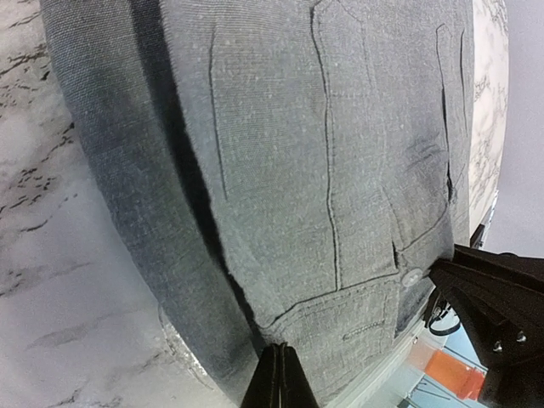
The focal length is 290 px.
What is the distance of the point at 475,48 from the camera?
0.183m

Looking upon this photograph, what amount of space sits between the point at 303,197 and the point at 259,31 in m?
0.048

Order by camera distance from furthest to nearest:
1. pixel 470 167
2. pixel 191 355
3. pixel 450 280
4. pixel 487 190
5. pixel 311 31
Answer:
1. pixel 487 190
2. pixel 470 167
3. pixel 450 280
4. pixel 191 355
5. pixel 311 31

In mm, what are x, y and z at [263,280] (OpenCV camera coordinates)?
(-4, 21, 85)

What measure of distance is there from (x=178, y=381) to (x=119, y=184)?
0.082m

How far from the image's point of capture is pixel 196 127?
0.204 ft

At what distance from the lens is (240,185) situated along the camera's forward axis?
2.85 inches

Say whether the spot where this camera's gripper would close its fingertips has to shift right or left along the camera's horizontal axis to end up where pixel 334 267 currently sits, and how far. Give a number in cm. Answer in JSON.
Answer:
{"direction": "right", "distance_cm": 1.9}

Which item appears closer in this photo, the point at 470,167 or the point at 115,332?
the point at 115,332

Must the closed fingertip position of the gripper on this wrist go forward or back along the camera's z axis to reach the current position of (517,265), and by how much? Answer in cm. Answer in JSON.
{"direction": "forward", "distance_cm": 1.9}

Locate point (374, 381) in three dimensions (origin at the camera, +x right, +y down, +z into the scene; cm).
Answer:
(10.9, 19.3, 27.1)

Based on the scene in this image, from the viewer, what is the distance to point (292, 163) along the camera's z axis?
0.079 metres

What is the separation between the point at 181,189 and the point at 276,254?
0.035 metres

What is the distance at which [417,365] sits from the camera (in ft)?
1.489

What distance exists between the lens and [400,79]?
0.333 ft

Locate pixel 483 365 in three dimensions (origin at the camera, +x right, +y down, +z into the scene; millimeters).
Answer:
(122, 93, 122)

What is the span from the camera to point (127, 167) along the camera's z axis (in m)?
0.056

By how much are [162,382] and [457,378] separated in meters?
0.743

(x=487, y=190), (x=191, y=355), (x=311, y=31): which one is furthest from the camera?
(x=487, y=190)

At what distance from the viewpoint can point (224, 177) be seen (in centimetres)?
7.0

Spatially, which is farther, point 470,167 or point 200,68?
point 470,167

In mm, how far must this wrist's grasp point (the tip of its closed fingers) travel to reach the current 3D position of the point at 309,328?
16

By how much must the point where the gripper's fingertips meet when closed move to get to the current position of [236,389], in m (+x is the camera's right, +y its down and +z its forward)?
(-0.018, 0.021, 0.009)

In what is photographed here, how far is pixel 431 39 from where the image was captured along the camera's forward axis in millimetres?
114

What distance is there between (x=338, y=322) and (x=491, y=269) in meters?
0.092

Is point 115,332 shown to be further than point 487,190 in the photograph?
No

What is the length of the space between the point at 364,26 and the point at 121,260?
0.106 metres
